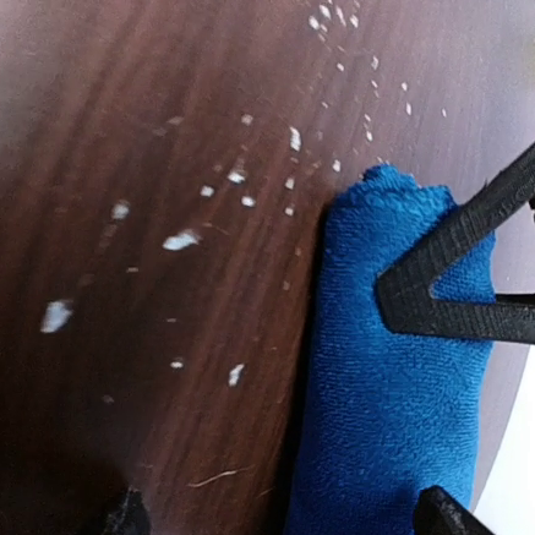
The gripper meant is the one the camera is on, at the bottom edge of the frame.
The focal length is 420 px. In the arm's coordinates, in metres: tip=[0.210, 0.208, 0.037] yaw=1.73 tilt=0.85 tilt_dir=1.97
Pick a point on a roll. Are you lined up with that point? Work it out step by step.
Roll: pixel (392, 405)
Going straight down, the gripper lands at: (209, 467)
Error right in the image ≈ 0.033 m
Error up in the image ≈ 0.019 m
Image right, in the arm's axes = (cos(yaw), sin(yaw)) = (cos(1.73), sin(1.73)) = (-0.159, 0.987)
Image up, in the arm's axes = (-sin(yaw), cos(yaw)) = (-0.987, -0.159)
Move = error right × image right + error up × image up = 0.033 × (-0.159, 0.987) + 0.019 × (-0.987, -0.159) = (-0.024, 0.030) m
New position = tip + move = (0.210, 0.208) + (-0.024, 0.030) = (0.186, 0.238) m
Distance to move = √((-0.024)² + 0.030²) = 0.038 m
Lined up (within 0.02 m)? 0.038 ≥ 0.02, so no
